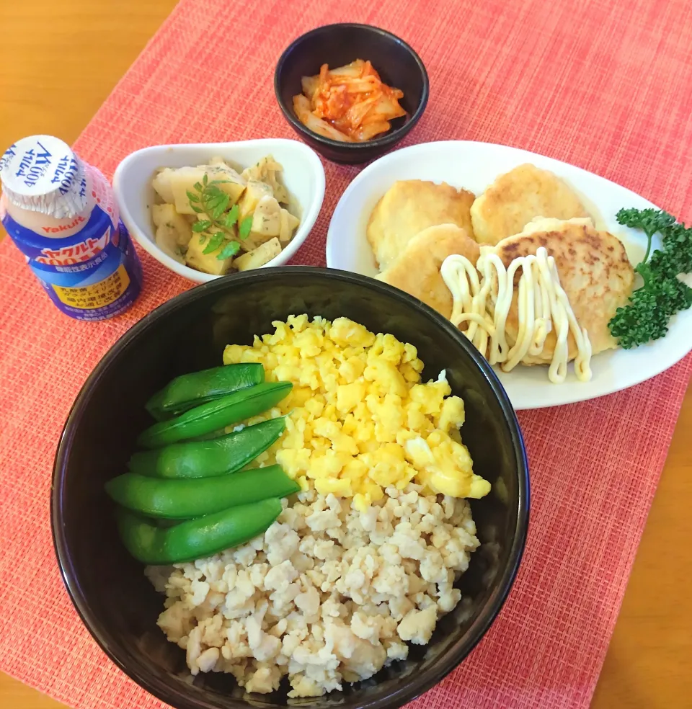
[request] does the small black bowl at <342, 54> sit closer to the lens than the point at <371, 463> does
1: No
2: Yes
[reply] 1
[request] Looking at this photo, is the green snap pea pod at <198, 491> or the point at <213, 217> farther from where the picture was taken?
1: the point at <213, 217>
2: the green snap pea pod at <198, 491>
[reply] 1
[request] How far does the camera sit from the golden browned patty at <579, 277>?
1: 27.7 cm
2: 69.6 cm
3: 43.9 cm
[reply] 3
[request] Which object lies further away from the lens, the scrambled egg or the white ceramic dish at <238, 155>?
1: the white ceramic dish
2: the scrambled egg
[reply] 1
[request] Tell me the distance from the viewpoint to the point at <680, 85>.
1: 52.7 cm
2: 35.5 cm
[reply] 1
[request] Depth reading at the point at <640, 223>?
1: 71.8 cm
2: 45.3 cm
[reply] 2
[request] Tell me how far it is between the golden browned patty at <579, 277> and the small black bowl at <342, 54>.
1: 17.1 cm
2: 10.4 cm
[reply] 1
[request] What's the 3D distance the green snap pea pod at <198, 491> to the scrambled egg at <360, 412>?
1: 7.3 cm
2: 5.1 cm
3: 10.5 cm
4: 15.1 cm
[reply] 1
